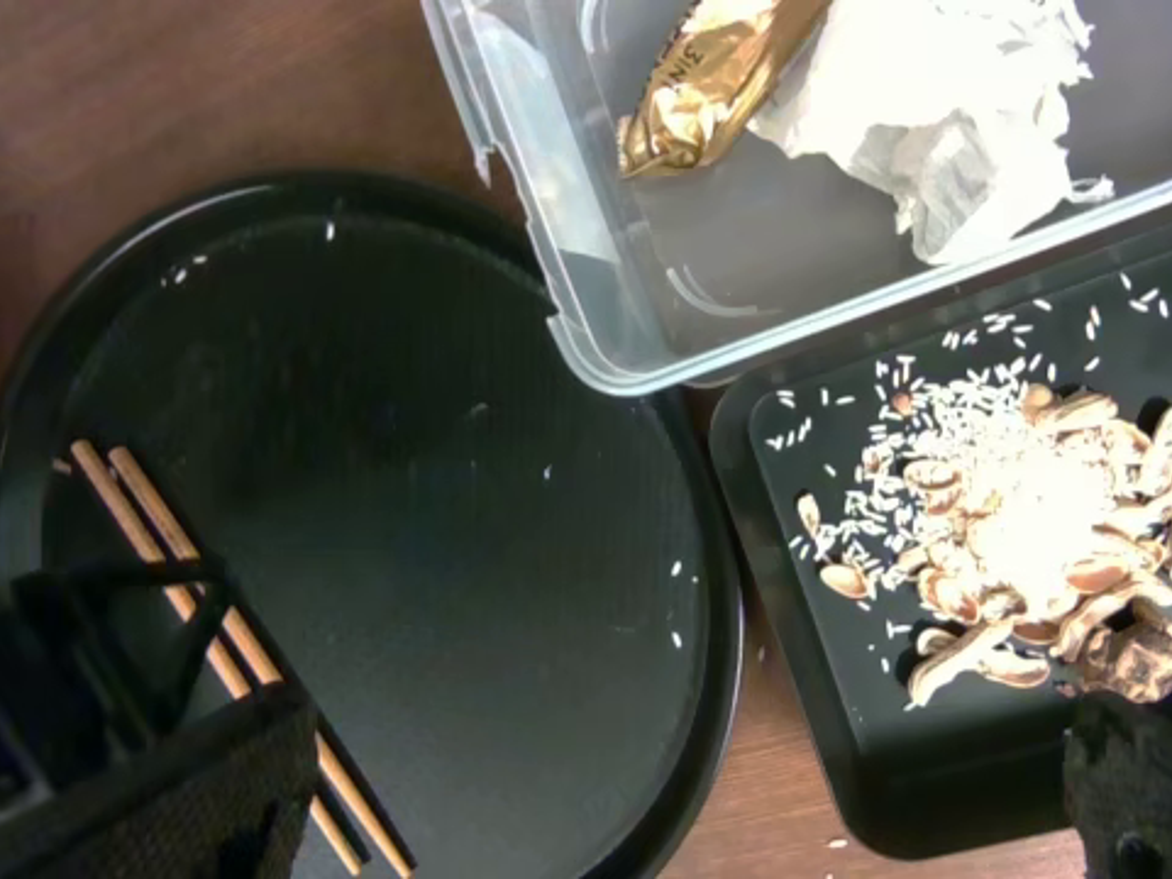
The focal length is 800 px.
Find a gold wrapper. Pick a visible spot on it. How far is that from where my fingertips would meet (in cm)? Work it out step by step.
Where the fingertips would meet: at (685, 728), depth: about 9.5 cm
Gold wrapper: at (738, 37), depth: about 27.9 cm
Forward = object depth - fingertip depth = 27.9 - 9.5 = 18.4 cm
Right of the fingertips: about 1.9 cm
Down from the fingertips: about -17.6 cm
Total distance = sqrt(forward^2 + right^2 + down^2) = sqrt(18.4^2 + 1.9^2 + (-17.6)^2) = 25.5 cm
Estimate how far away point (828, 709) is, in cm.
31.5
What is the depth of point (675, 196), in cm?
31.3
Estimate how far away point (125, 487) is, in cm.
37.3
